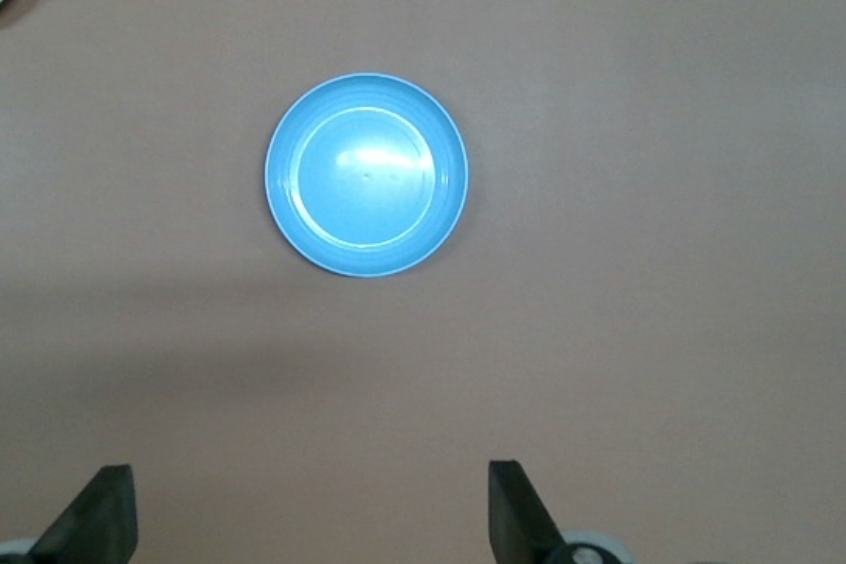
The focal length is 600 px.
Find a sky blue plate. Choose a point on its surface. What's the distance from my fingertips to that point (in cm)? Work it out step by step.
Where the fingertips would meet: at (314, 470), depth: about 16.4 cm
Sky blue plate: at (366, 168), depth: about 59.9 cm
Ahead = object depth - fingertip depth = 59.9 - 16.4 = 43.5 cm
Right of the fingertips: about 2.3 cm
Down from the fingertips: about -14.3 cm
Distance = sqrt(ahead^2 + right^2 + down^2) = sqrt(43.5^2 + 2.3^2 + (-14.3)^2) = 45.8 cm
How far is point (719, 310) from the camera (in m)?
0.622
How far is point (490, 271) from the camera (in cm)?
61.6
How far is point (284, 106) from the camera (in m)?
0.601
